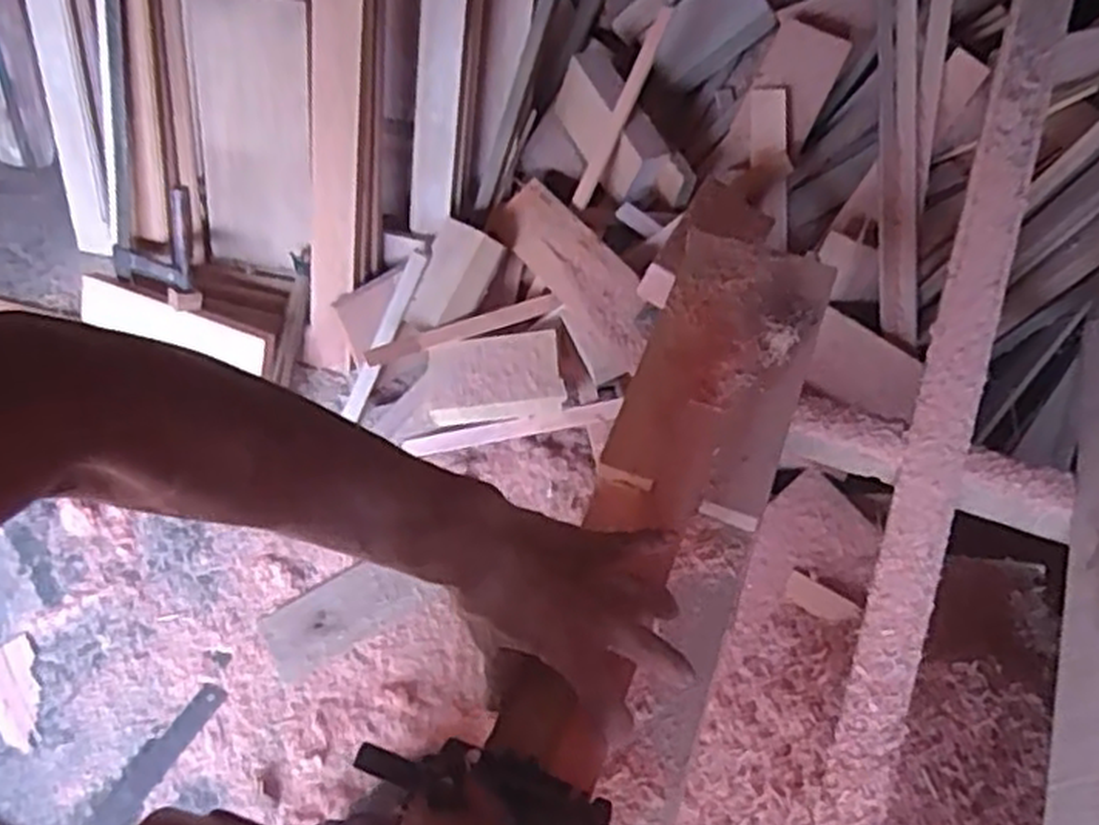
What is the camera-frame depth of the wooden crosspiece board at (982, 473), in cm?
88.3
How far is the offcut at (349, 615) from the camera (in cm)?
135.5
